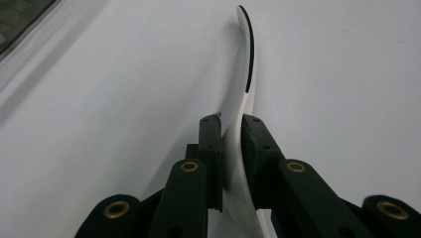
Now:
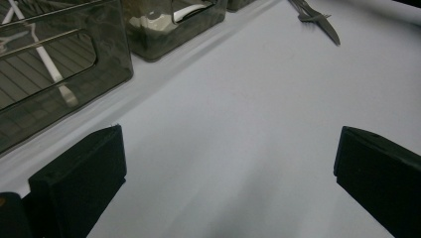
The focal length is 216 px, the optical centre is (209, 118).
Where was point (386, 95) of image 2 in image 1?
out of view
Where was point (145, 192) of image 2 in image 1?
[119, 132]
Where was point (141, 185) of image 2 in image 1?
[113, 125]
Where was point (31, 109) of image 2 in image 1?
out of view
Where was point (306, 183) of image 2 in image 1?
[304, 90]
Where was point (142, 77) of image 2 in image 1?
out of view
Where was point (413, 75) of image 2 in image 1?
out of view
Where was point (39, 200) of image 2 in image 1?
on the gripper
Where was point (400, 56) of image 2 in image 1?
out of view
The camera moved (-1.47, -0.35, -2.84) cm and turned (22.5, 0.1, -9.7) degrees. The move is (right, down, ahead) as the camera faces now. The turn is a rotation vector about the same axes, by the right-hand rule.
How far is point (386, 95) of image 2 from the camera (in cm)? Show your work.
Same point in image 1: out of view, so can't triangulate
Depth ≈ 23.5 cm
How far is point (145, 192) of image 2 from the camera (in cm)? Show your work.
Same point in image 1: (119, 132)
Lens distortion: small
Corrected for the turn = (119, 132) rotated by (-22.5, -0.1, 9.7) degrees = (101, 206)
Disparity in x = 101 − 145 = -44 px
Pixels from centre = 101 − 209 = -108 px
Depth = (focal length × move right − pixels from centre × move ahead) / disparity = (216 × (-1.47) − (-108) × (-2.84)) / (-44) = (-317.52 − 306.72) / (-44) = -624.24 / (-44) = 14.2 cm
